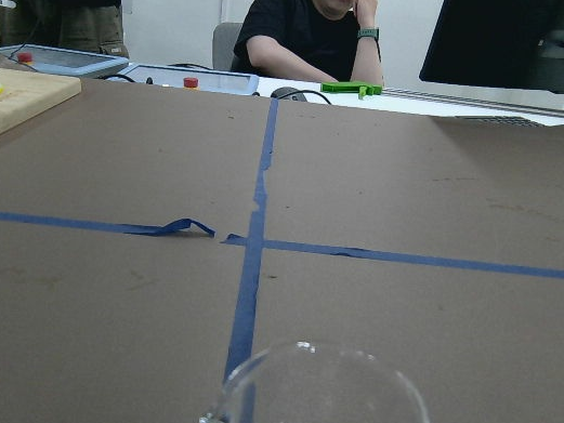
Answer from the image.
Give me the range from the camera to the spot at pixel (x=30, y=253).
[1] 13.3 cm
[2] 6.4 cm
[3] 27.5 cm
[3] 27.5 cm
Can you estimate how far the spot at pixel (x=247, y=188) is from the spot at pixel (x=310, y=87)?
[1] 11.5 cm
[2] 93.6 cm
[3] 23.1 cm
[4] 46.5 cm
[2] 93.6 cm
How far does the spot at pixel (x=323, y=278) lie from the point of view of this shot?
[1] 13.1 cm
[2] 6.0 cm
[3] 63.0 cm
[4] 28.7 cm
[4] 28.7 cm
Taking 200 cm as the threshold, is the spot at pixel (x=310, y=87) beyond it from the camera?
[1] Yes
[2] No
[2] No
